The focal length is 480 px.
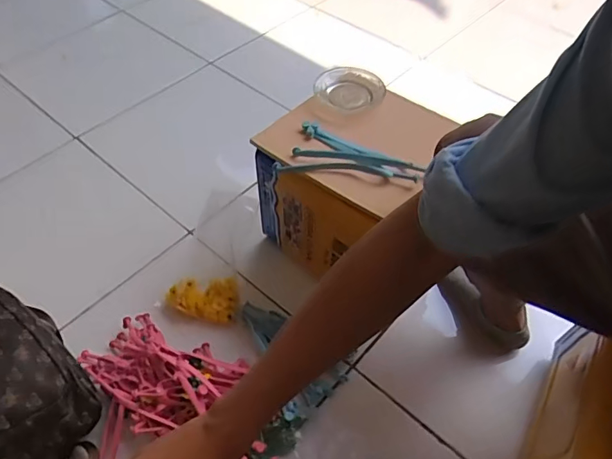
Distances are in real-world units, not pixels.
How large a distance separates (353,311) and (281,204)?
1.365 ft

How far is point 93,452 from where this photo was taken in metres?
0.659

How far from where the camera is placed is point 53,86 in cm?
125.1

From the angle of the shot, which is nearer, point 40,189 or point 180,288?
point 180,288

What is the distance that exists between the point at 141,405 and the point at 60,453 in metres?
0.115

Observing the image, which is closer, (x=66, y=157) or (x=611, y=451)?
(x=611, y=451)

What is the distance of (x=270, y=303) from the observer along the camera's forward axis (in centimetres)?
82.0

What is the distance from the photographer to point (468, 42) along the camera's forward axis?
4.253 ft

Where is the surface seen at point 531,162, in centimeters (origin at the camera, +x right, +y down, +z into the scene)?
(13.0, -3.8, 28.0)

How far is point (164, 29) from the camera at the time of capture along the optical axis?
1.298m

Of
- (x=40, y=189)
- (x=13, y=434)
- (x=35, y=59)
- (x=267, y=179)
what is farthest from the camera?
(x=35, y=59)

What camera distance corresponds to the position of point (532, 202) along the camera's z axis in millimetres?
289

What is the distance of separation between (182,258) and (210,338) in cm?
15.5

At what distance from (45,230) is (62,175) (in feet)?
0.409

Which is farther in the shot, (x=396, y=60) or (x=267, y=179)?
(x=396, y=60)

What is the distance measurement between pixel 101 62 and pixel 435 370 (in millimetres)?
1100

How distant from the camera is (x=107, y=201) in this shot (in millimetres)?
1079

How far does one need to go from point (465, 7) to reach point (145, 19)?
0.887 metres

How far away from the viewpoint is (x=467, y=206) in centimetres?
30.2

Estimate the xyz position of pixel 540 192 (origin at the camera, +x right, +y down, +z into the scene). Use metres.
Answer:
(0.138, -0.022, 0.285)

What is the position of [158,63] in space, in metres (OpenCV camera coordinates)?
(-0.390, -0.440, 1.282)

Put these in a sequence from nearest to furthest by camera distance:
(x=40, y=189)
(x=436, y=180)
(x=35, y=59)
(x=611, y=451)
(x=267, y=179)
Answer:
(x=436, y=180)
(x=611, y=451)
(x=267, y=179)
(x=40, y=189)
(x=35, y=59)

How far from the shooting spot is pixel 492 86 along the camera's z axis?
52.23 inches
